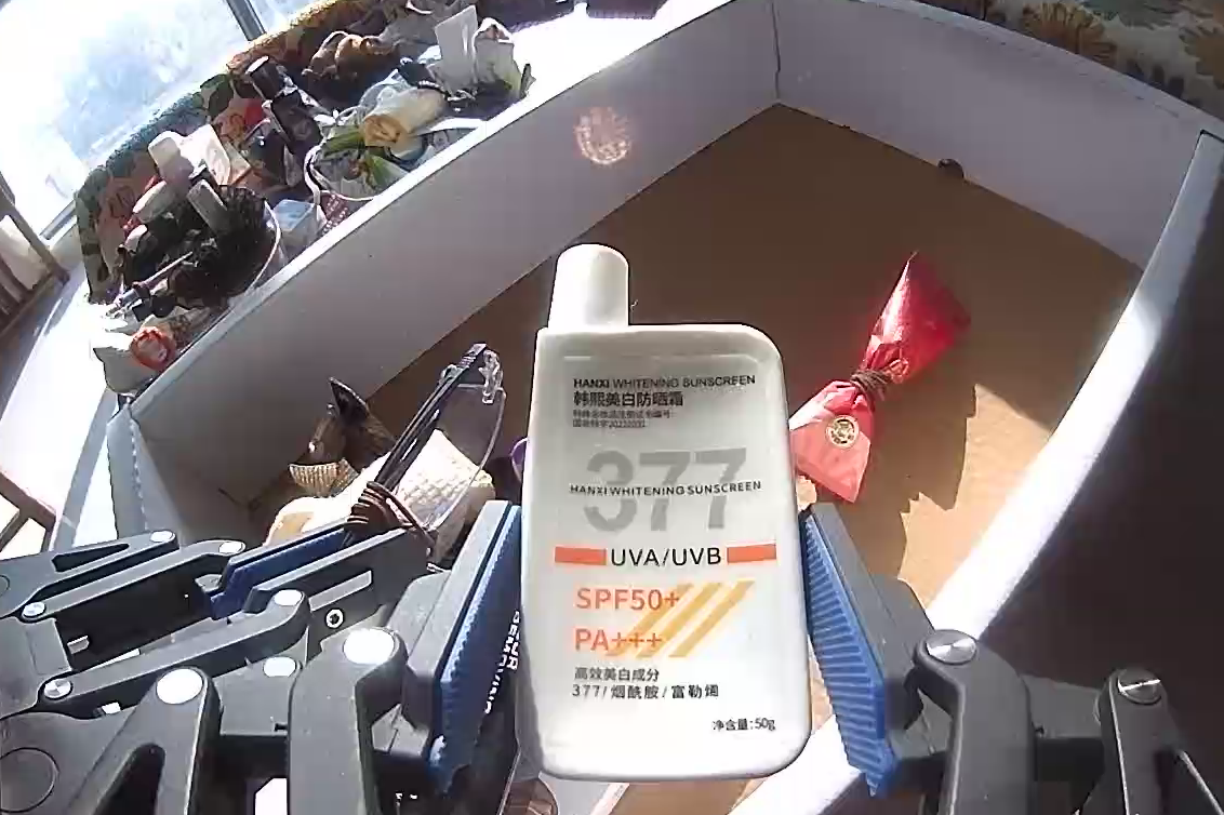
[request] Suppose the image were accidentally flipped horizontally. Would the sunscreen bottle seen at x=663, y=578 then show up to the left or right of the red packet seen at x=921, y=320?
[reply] right
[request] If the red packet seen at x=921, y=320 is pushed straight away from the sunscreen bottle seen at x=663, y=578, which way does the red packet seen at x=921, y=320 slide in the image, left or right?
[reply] right
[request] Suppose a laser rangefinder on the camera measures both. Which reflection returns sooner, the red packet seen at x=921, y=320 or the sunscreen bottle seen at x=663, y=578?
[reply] the sunscreen bottle
